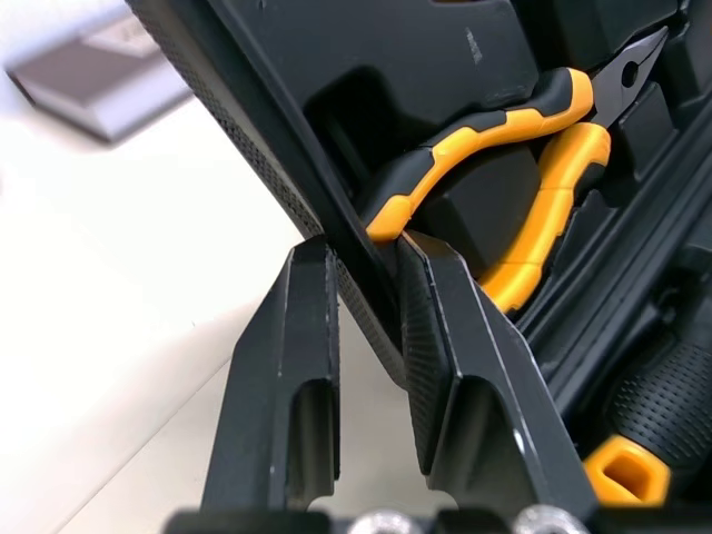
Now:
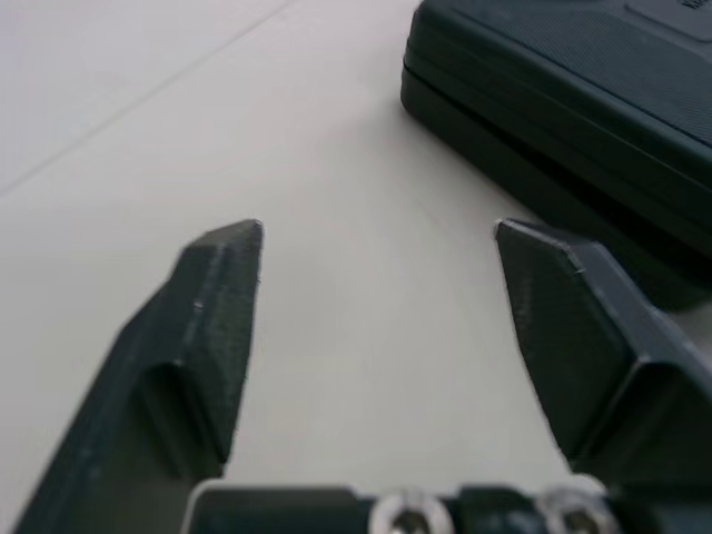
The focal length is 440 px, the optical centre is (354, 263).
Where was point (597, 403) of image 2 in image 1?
on the gripper
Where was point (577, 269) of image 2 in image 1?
on the gripper
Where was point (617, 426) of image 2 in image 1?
on the gripper
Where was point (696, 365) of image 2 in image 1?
on the gripper
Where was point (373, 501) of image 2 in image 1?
on the gripper
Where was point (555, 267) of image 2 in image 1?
on the gripper
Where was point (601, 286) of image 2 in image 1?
on the gripper
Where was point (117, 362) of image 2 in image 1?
on the gripper
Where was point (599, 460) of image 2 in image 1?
on the gripper
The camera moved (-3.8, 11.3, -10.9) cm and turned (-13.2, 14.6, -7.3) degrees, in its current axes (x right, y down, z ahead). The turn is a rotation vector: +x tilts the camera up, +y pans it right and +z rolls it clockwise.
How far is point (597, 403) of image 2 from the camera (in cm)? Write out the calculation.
Match in image 1: it moves with the camera, so can't triangulate
Depth by eye ≈ 6.2 cm
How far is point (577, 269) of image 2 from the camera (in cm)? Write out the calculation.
Match in image 1: it moves with the camera, so can't triangulate
Depth by eye ≈ 6.6 cm
